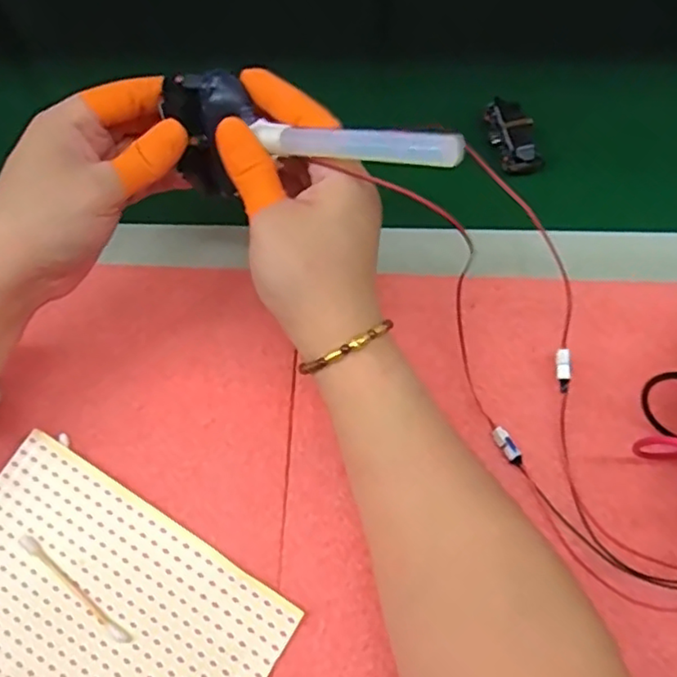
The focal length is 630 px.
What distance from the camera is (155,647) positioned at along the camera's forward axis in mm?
304

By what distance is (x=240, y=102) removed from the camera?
0.283 meters

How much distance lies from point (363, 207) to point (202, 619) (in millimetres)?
211

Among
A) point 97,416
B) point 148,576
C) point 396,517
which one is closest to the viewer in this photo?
point 396,517

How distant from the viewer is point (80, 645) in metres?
0.304

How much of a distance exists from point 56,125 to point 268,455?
19.0cm

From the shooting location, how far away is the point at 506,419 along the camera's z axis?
33.8 cm

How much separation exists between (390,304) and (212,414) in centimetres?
11.6

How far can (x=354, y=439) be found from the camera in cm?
26.9

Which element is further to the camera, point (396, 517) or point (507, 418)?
point (507, 418)

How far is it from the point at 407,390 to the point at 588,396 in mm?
125

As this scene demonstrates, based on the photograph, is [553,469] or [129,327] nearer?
[553,469]

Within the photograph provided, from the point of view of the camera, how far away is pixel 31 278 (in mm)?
287

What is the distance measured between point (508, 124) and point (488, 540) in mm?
268

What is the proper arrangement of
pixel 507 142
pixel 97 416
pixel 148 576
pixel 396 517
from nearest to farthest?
1. pixel 396 517
2. pixel 148 576
3. pixel 97 416
4. pixel 507 142

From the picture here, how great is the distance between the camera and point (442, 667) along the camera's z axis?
0.797 ft

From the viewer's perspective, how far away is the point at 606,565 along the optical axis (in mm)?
312

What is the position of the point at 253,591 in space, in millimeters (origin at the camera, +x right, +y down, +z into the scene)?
(-42, 124, 311)

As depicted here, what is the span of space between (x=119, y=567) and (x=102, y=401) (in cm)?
8.8

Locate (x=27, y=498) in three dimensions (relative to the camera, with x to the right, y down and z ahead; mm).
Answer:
(-159, 82, 323)

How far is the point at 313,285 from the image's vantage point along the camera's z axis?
0.270 m

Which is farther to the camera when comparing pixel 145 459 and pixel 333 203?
pixel 145 459

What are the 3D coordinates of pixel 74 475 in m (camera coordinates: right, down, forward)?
(-0.136, 0.071, 0.328)
